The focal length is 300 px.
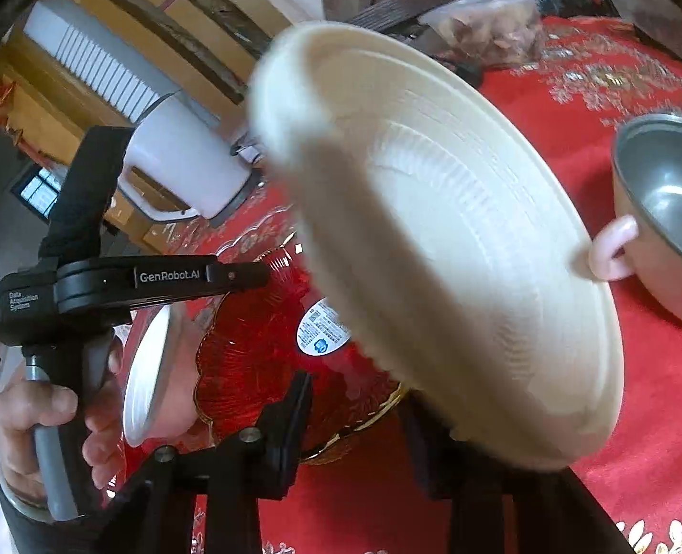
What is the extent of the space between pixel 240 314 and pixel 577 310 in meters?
0.190

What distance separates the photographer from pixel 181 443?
0.723 feet

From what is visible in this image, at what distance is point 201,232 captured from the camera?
0.570 m

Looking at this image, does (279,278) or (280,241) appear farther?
(280,241)

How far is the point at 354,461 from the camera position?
0.415 ft

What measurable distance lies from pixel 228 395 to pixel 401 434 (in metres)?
0.104

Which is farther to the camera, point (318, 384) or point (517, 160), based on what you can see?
point (318, 384)

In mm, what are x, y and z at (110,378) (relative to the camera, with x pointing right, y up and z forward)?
(-125, -51, 116)

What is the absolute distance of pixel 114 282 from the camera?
9.3 cm

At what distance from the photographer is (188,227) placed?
2.366 feet

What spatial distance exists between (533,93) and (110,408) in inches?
15.71

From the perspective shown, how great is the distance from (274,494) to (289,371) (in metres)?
0.112

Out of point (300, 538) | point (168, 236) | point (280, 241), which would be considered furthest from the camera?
point (168, 236)

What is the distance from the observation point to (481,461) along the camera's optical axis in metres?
0.057

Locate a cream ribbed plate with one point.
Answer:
[439,241]

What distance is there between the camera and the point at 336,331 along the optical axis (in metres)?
0.169

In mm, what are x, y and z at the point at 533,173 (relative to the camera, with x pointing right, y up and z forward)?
(82, 47, 102)

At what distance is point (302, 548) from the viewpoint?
108 mm

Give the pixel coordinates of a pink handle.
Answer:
(600,257)
